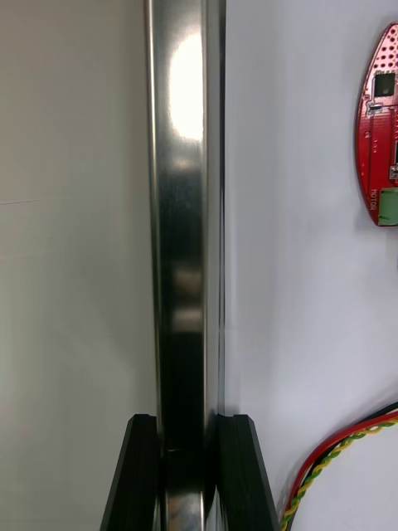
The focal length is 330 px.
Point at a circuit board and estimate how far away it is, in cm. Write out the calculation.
Location: (376, 143)
Edges: (376, 46), (376, 223)
Size in the image = 223 - 46 = 177 px
Actual size ≈ 5.3 cm
Depth = focal length · actual size / size in the image = 330 · 5.3 / 177 = 9.9 cm
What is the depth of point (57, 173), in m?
0.104
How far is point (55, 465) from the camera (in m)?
0.128
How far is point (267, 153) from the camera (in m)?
0.103
